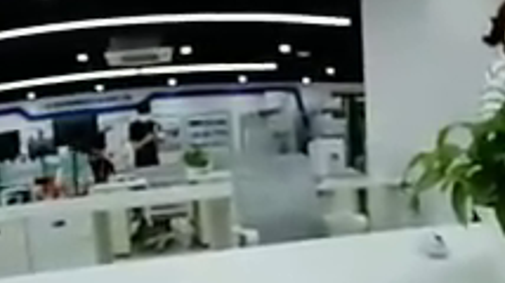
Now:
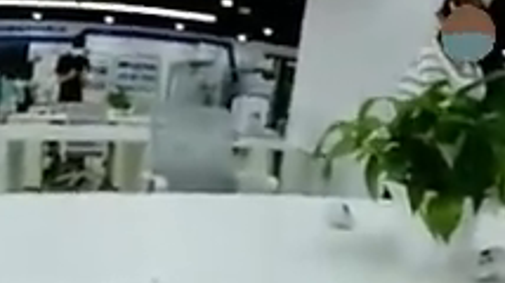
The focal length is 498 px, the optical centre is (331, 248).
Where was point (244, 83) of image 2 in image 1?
[316, 126]
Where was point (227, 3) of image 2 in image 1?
[285, 49]
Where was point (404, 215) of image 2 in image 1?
[496, 237]
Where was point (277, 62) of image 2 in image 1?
[345, 100]
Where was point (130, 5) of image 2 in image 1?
[190, 65]
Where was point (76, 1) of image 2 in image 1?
[136, 68]
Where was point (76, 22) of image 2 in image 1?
[139, 88]
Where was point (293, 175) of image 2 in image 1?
[381, 211]
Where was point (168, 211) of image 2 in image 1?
[264, 262]
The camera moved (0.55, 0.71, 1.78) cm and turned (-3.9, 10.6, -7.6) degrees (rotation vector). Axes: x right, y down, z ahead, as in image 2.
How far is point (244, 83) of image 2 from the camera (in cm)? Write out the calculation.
Match in image 1: (316, 126)
Lens distortion: too large to triangulate
Estimated depth ≈ 488.6 cm
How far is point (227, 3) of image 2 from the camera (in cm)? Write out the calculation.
Match in image 1: (285, 49)
Lens distortion: too large to triangulate
Estimated depth ≈ 478.3 cm
